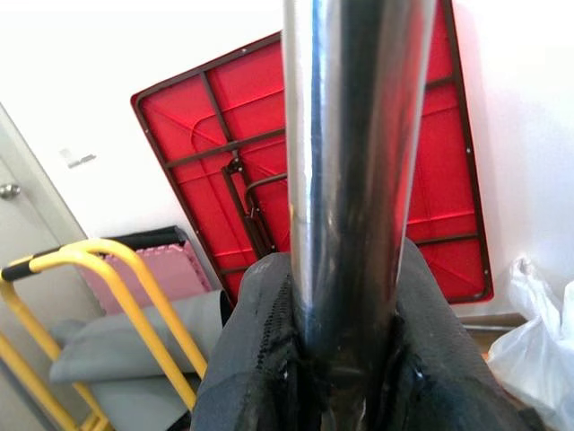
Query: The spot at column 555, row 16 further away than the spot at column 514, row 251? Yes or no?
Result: no
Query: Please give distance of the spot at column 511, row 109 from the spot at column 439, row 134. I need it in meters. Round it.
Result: 0.18 meters
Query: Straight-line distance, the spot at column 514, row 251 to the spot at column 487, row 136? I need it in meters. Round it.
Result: 0.35 meters
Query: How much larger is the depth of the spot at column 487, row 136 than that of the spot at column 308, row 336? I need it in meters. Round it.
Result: 0.84 meters
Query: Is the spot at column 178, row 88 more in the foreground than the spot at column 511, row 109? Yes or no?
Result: no
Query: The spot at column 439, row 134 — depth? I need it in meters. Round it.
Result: 0.88 meters
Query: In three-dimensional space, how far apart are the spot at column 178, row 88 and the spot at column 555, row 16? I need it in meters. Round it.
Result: 0.89 meters
